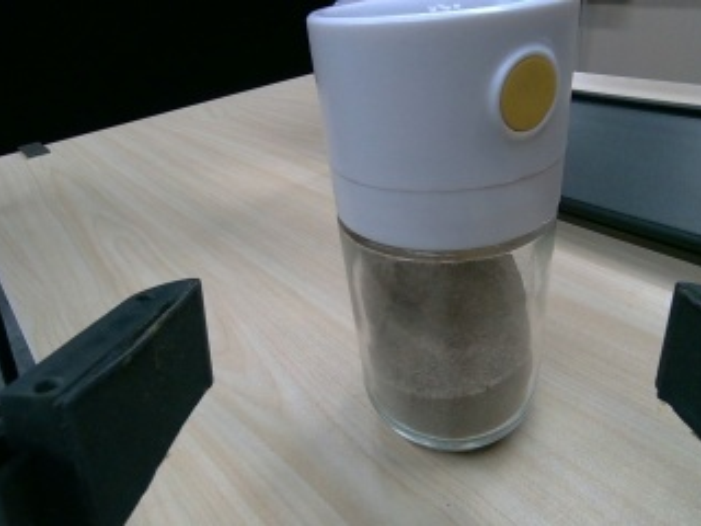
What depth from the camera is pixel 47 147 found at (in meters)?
0.466

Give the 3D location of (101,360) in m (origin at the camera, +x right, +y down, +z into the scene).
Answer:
(-0.034, 0.013, 0.067)

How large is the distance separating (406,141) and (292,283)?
6.11 inches

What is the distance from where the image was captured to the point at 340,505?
0.141 m

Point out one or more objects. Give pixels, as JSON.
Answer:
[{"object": "clear glass shaker", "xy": [447, 329]}]

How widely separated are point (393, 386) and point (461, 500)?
1.52 inches

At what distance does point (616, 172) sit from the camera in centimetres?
27.9

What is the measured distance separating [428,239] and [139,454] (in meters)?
0.069

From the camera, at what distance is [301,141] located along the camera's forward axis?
416 millimetres

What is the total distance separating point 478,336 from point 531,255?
2.5 centimetres

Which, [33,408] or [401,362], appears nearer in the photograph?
[33,408]

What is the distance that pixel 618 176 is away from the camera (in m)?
0.274

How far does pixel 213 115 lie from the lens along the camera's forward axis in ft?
1.655

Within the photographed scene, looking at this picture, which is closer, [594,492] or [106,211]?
[594,492]

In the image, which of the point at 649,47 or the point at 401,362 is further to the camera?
the point at 649,47

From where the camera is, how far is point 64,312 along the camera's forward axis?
0.803 feet

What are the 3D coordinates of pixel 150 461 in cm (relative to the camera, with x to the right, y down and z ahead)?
(-3.0, 3.0, 7.5)

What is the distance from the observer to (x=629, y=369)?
169 mm
